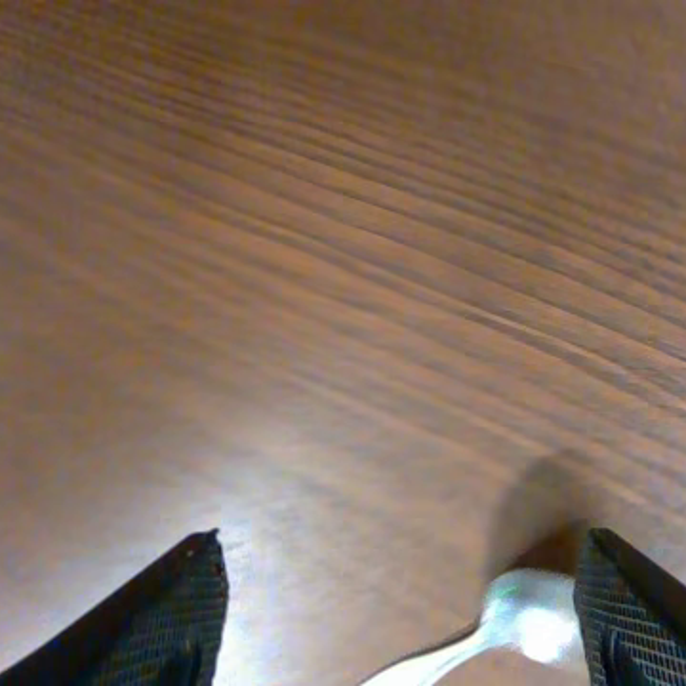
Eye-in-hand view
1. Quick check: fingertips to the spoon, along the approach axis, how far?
0.033 metres.
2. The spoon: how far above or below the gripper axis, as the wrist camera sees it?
0.050 metres down.
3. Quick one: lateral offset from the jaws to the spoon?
0.030 metres to the right.
